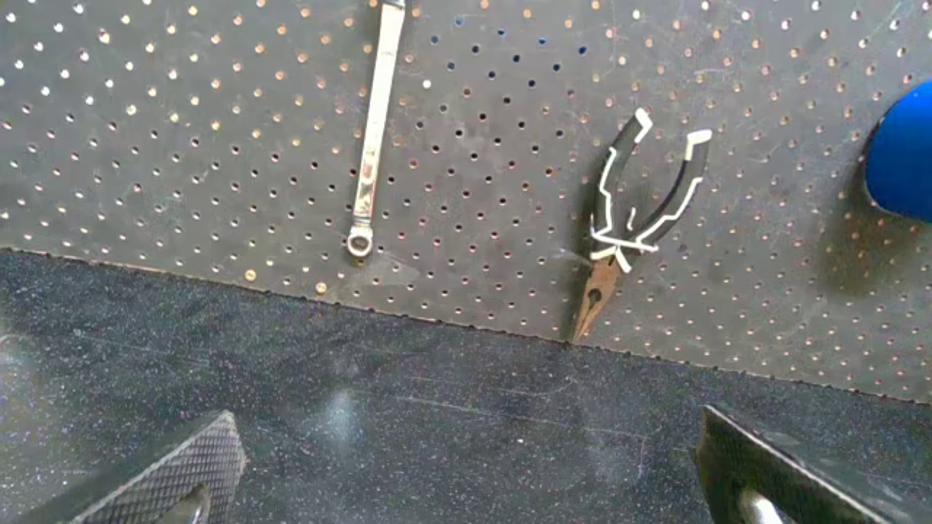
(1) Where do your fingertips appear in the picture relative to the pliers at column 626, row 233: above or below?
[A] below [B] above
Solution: [A]
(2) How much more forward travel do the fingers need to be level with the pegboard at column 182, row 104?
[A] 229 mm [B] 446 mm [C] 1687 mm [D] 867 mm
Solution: [A]
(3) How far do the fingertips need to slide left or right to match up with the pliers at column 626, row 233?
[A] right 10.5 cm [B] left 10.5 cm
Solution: [A]
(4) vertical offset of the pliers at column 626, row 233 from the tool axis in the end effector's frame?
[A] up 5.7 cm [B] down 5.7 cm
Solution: [B]
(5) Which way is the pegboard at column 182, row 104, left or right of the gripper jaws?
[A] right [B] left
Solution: [B]
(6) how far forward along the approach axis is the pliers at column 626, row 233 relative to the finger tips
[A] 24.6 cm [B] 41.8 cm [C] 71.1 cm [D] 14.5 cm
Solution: [A]
